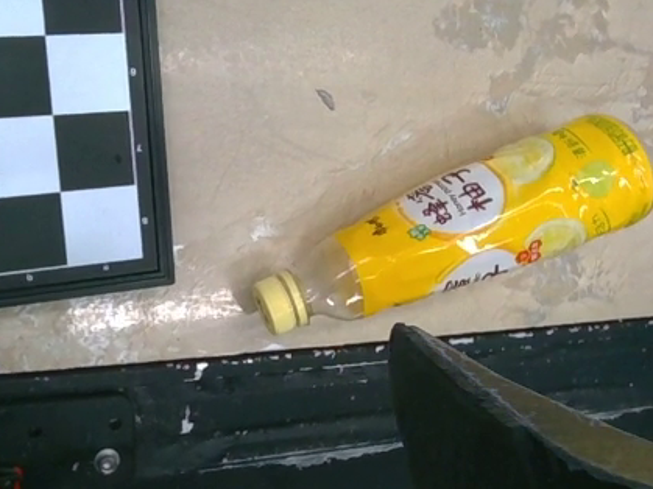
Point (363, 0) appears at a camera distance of 36.6 centimeters.
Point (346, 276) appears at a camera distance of 34.1 centimeters.
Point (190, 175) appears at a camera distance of 34.0 centimeters.
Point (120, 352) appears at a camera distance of 33.9 centimeters.
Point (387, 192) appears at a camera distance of 39.3 centimeters.
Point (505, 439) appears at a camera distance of 9.8 centimeters.
